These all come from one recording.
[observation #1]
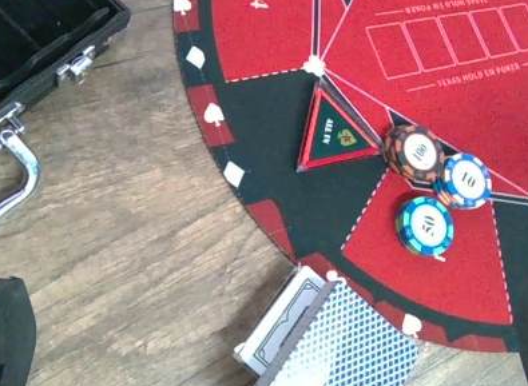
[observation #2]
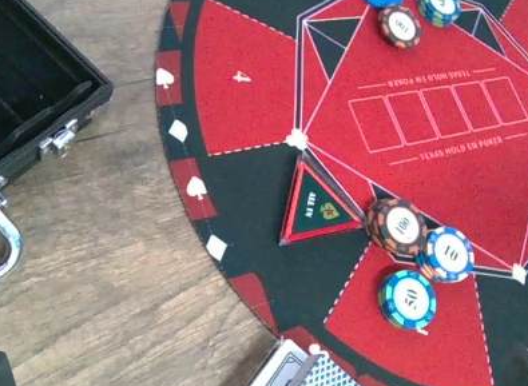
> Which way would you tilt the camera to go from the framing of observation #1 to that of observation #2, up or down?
up
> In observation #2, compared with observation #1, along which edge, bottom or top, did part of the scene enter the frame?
top
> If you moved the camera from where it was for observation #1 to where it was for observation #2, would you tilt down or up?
up
